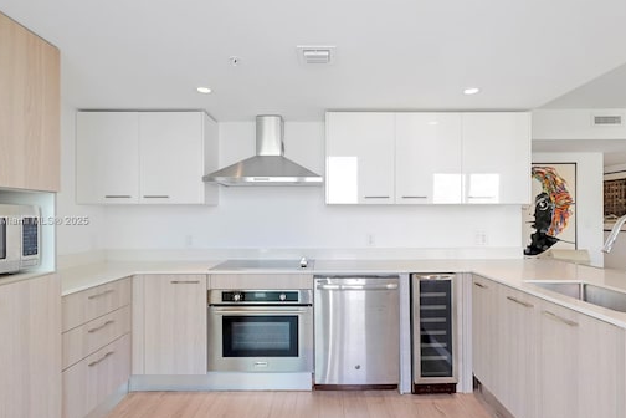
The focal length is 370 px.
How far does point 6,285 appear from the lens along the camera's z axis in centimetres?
163

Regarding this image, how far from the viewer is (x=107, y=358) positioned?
2412 millimetres

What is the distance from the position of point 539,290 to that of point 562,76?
141cm

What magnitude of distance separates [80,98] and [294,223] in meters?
1.95

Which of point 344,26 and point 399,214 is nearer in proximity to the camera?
point 344,26

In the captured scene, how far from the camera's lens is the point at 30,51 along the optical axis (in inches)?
71.8

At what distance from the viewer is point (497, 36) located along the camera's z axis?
181 centimetres

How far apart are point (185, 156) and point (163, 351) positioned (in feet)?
5.05

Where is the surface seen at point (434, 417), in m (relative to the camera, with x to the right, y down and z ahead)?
(0.80, 1.36, 2.33)

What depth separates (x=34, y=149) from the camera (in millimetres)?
1816

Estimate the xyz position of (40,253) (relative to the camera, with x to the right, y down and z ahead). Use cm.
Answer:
(-135, 22, 188)

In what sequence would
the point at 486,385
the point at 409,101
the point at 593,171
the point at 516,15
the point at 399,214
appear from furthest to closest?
the point at 593,171 > the point at 399,214 > the point at 409,101 > the point at 486,385 > the point at 516,15

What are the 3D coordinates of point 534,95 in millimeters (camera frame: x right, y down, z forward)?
(1646, -839, 2693)

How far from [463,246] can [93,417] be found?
3.13 metres

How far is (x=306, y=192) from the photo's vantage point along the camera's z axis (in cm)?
346

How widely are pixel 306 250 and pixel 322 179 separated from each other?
0.77 m

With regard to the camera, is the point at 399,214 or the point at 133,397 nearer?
the point at 133,397

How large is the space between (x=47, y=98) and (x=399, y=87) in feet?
6.74

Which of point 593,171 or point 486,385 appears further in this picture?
point 593,171

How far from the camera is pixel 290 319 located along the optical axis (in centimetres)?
275

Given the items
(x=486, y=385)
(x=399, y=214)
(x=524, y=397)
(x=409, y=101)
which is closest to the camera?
(x=524, y=397)

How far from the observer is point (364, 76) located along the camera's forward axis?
7.73ft

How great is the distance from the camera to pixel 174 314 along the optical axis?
9.01 feet
